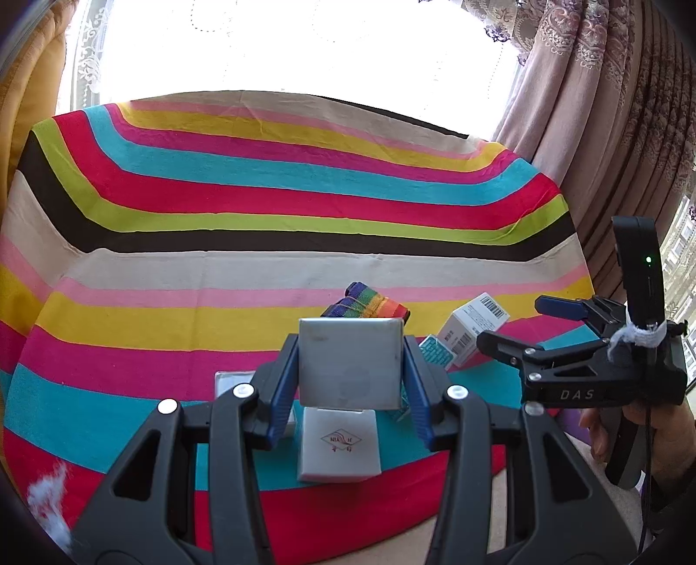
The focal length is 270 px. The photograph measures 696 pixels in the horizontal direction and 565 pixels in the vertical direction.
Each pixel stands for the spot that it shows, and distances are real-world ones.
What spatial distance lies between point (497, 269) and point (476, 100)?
46.4cm

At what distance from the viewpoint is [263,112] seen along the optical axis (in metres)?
0.403

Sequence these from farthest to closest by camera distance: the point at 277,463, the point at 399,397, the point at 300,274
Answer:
1. the point at 300,274
2. the point at 277,463
3. the point at 399,397

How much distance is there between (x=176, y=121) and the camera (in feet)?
1.087

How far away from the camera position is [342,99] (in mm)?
483

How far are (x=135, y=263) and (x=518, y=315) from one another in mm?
460

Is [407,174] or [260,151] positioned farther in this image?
[407,174]

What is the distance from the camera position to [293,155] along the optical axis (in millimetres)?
419

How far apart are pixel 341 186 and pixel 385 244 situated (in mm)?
148

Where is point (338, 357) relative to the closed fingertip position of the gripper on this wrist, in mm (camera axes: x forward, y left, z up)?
(-27, 5, 0)

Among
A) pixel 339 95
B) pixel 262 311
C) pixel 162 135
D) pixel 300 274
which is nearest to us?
pixel 262 311

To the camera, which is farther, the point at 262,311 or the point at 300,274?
the point at 300,274

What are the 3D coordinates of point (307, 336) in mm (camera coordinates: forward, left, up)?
(107, 18, -27)

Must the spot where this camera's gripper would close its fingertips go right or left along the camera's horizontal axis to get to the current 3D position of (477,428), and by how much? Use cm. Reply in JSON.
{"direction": "right", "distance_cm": 3.5}

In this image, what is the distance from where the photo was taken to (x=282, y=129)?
41.8cm

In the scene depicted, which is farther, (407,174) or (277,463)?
(407,174)

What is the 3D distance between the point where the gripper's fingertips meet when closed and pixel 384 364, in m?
0.031

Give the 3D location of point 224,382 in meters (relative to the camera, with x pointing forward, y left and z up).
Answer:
(0.126, 0.070, -0.061)

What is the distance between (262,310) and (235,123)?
0.356 m

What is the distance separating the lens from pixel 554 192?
40.8 centimetres

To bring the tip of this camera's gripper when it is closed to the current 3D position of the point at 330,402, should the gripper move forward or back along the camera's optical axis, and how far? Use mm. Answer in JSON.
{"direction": "back", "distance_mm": 31}

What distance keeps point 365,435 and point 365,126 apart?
534 millimetres

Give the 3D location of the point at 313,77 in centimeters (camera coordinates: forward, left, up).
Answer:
(43.3, 7.6, 39.1)

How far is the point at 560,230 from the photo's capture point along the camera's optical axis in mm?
400

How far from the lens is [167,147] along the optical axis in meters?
0.318

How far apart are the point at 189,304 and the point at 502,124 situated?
2.438 feet

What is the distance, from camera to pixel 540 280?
0.394 metres
